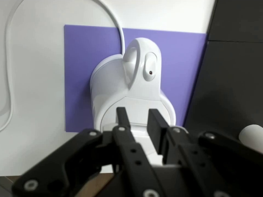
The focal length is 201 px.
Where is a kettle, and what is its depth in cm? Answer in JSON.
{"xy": [142, 93], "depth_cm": 27.2}
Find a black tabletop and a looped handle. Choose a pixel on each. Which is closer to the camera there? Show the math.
Black tabletop: pixel (235, 87), depth: about 47.1 cm
Looped handle: pixel (144, 45), depth: about 27.7 cm
Compare the depths: 27.7 < 47.1
Closer to the camera: looped handle
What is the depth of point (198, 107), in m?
0.491
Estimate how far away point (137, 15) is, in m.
0.395
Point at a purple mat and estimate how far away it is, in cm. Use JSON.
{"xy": [80, 55], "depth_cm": 42.5}
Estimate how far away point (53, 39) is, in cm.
41.0
